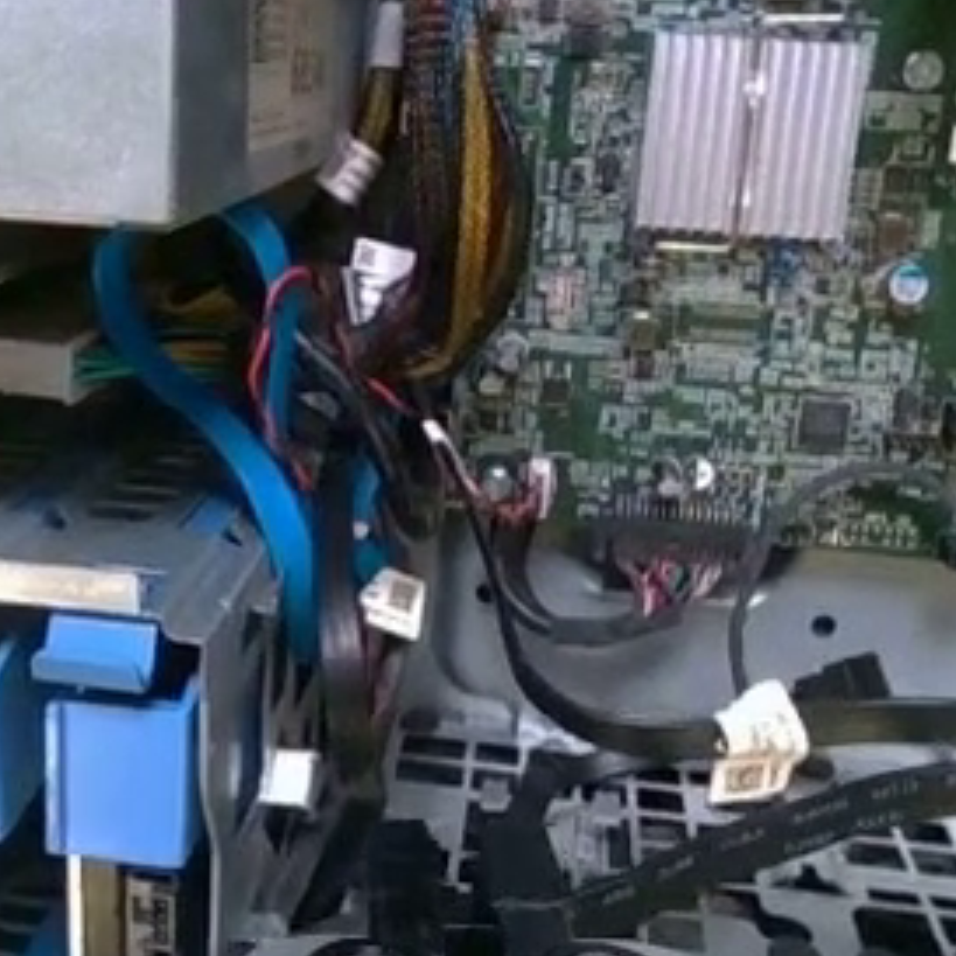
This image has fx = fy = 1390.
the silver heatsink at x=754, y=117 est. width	4.2 centimetres.
